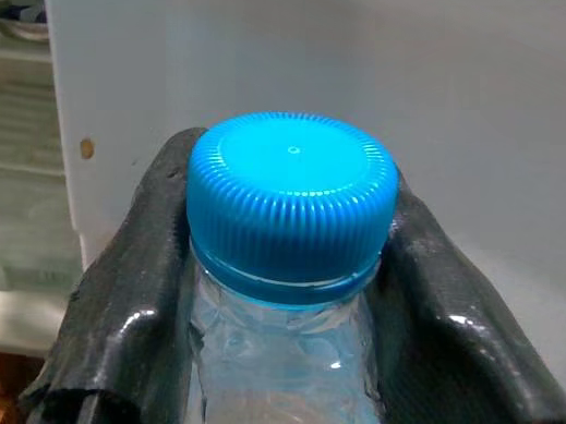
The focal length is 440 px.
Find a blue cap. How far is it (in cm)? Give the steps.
Location: (292, 192)
Edge pixels: (187, 200), (391, 216)
Size in pixels = √((391 − 187)² + (216 − 200)²) = 205 px
Real size ≈ 3.0 cm
Distance = focal length × real size / size in pixels = 440 × 3.0 / 205 = 6.4 cm
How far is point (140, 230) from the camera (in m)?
0.065
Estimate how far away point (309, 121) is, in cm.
7.8
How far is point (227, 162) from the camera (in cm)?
6.5
